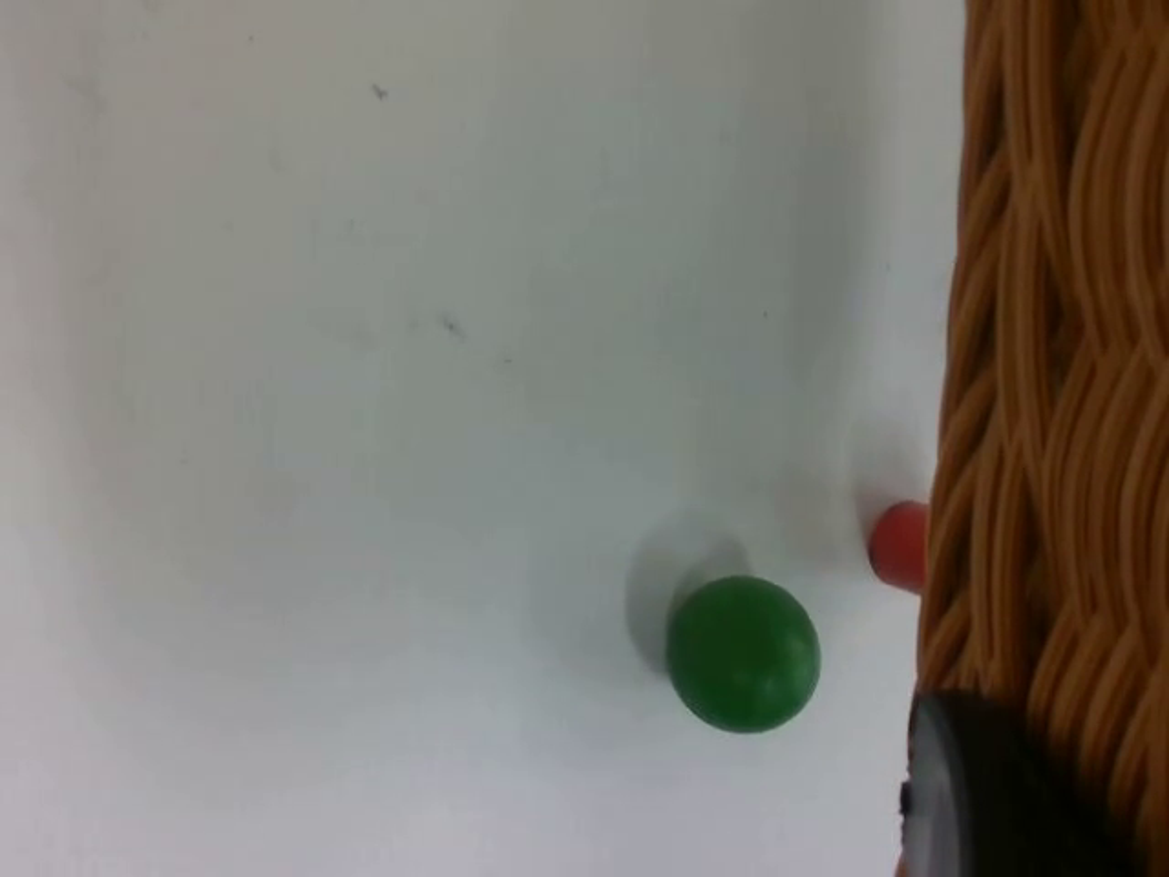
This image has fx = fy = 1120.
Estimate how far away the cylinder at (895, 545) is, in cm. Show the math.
Actual size ≈ 2.6 cm
Endpoints: (894, 584), (898, 502)
Size in the image = sqrt((898 - 894)^2 + (584 - 502)^2) = 82 px
Distance from the camera = focal length * actual size / size in the image = 1120 * 2.6 / 82 = 35.5 cm
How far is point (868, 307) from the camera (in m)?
0.348
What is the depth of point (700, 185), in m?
0.317
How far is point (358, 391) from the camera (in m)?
0.283
